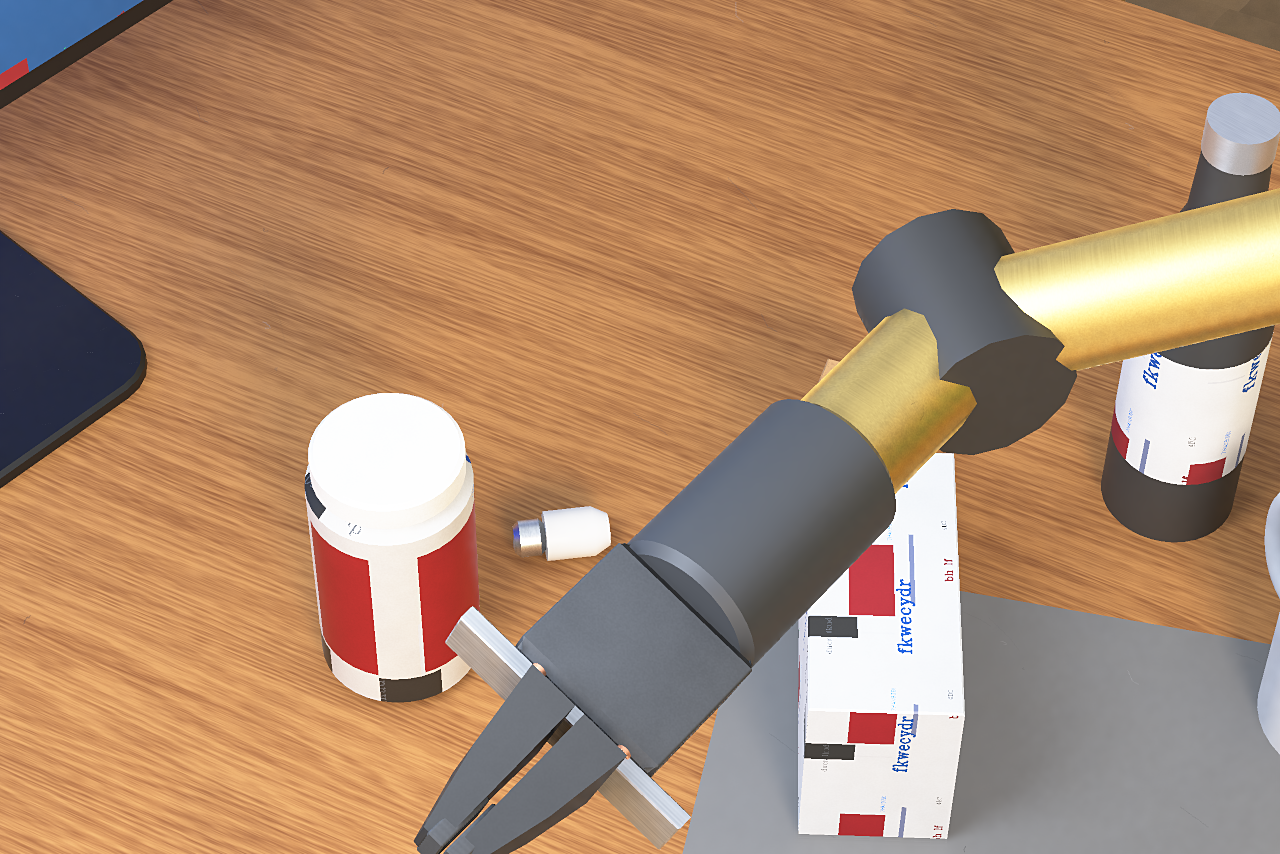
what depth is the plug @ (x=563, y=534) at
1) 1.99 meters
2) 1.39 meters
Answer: 2
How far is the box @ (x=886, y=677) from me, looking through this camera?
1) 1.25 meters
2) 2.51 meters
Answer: 1
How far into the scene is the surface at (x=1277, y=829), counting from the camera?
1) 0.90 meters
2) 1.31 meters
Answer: 2
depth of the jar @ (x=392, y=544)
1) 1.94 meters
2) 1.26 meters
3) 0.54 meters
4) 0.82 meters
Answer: 2
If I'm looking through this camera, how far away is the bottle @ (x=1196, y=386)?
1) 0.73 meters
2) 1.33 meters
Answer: 2
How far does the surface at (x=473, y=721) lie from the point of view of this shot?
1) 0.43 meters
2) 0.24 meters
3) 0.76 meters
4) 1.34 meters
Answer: 4
